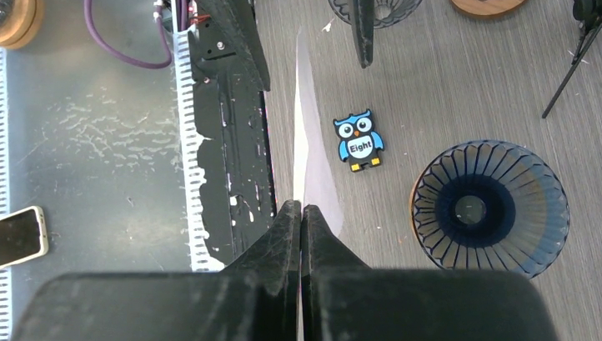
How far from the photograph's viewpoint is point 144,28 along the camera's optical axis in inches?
22.19

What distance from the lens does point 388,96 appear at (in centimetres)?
44.9

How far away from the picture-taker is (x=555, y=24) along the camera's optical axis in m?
0.400

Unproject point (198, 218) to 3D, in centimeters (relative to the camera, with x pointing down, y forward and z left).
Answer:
(6.7, 50.7, 14.2)

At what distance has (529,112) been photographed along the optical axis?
0.401 meters

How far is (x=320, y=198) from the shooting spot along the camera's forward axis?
0.170 metres

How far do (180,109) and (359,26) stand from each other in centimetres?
42.0

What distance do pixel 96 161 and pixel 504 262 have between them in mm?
567

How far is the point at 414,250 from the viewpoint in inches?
16.73

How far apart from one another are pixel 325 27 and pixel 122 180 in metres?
0.373

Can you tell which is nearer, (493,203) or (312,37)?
(493,203)

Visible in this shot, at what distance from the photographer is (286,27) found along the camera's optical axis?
1.630ft

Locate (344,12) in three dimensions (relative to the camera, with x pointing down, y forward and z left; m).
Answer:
(-0.173, 0.393, -0.048)

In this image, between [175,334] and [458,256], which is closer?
[175,334]

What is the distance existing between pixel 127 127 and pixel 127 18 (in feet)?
0.582

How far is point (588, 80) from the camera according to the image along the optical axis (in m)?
0.387

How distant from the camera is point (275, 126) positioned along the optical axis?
48.9 cm

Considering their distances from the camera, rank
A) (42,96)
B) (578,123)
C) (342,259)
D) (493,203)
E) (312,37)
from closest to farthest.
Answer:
1. (342,259)
2. (493,203)
3. (578,123)
4. (312,37)
5. (42,96)

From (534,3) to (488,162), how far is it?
0.281 metres

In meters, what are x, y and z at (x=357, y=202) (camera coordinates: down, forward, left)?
(0.039, 0.449, -0.070)

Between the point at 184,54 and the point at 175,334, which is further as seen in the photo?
the point at 184,54

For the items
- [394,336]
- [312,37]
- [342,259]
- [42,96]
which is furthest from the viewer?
[42,96]

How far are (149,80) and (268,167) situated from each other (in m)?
0.238
